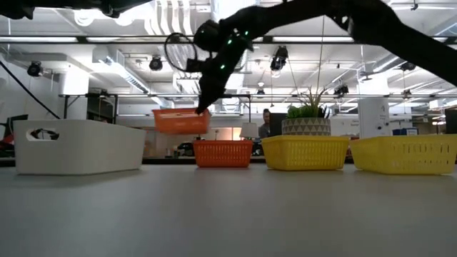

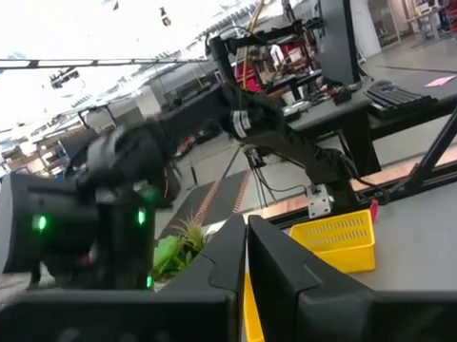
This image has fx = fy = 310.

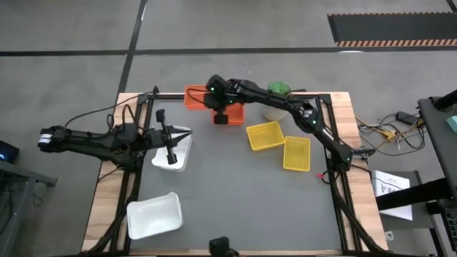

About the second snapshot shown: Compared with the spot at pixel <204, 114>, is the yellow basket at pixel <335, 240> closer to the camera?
nope
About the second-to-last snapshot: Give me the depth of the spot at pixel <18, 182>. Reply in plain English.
I'd estimate 229mm.
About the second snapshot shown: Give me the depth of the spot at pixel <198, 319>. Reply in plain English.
34mm from the camera.
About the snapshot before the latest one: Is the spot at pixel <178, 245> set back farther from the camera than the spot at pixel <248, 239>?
yep
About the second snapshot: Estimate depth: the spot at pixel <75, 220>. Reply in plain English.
Roughly 246mm from the viewpoint.
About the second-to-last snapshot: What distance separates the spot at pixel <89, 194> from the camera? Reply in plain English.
The spot at pixel <89, 194> sits about 277mm away.
